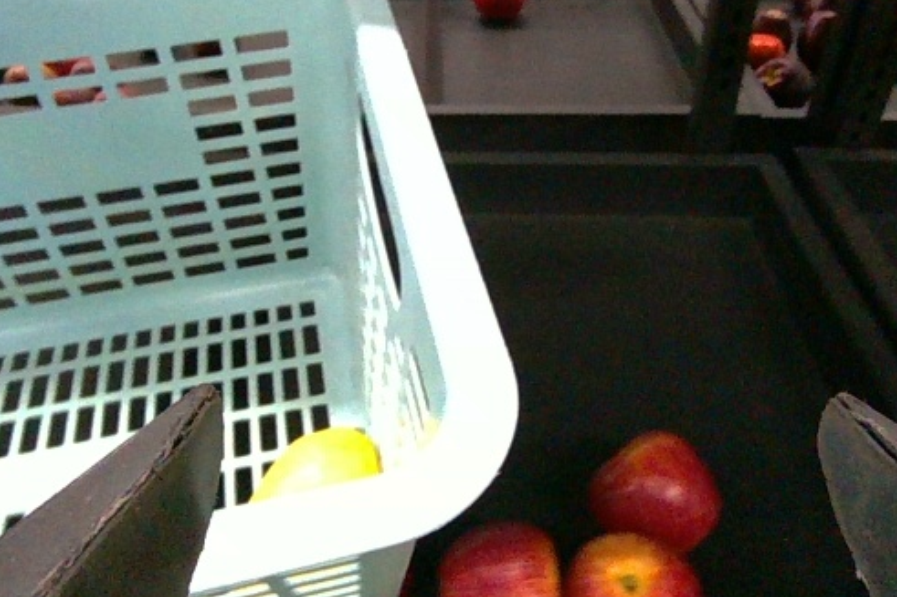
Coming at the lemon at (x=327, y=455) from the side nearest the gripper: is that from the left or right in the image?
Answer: right
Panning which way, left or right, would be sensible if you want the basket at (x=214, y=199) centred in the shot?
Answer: left
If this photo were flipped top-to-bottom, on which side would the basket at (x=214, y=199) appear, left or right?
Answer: left
